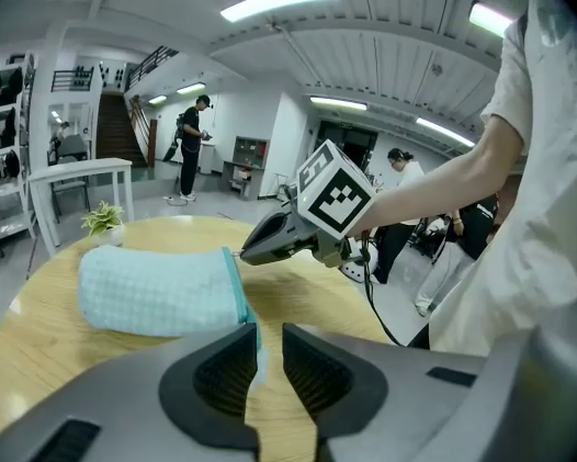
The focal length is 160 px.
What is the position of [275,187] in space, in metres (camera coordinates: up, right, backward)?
(1.153, -0.320, -4.272)

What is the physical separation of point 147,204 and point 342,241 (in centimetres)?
302.5

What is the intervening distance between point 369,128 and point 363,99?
5.944ft

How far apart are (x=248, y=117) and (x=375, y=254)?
374.5 centimetres

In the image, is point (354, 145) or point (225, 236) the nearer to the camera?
point (225, 236)

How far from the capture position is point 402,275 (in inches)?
89.27

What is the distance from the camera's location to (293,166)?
15.584ft

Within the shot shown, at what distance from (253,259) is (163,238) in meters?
0.219

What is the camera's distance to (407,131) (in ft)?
12.547

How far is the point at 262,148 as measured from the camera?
11.095 ft

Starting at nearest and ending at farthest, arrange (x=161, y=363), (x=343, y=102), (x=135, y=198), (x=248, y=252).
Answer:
(x=161, y=363), (x=248, y=252), (x=135, y=198), (x=343, y=102)

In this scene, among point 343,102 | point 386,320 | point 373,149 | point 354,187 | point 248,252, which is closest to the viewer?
point 354,187

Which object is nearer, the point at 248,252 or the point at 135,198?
the point at 248,252

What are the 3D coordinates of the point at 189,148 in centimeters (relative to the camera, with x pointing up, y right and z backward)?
(141.0, -162.1, -235.2)

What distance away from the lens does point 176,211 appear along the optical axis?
85.43 inches

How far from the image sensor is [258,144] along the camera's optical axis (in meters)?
3.388

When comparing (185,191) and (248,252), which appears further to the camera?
(185,191)

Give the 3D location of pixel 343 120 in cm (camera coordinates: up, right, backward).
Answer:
(326.8, 166.5, -436.6)

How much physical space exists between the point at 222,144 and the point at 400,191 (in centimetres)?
455.2

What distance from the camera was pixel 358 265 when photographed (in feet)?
5.503

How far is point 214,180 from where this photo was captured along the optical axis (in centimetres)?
365.4

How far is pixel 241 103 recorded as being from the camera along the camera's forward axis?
130.41 inches

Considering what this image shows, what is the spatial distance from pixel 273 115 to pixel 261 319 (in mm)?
3907
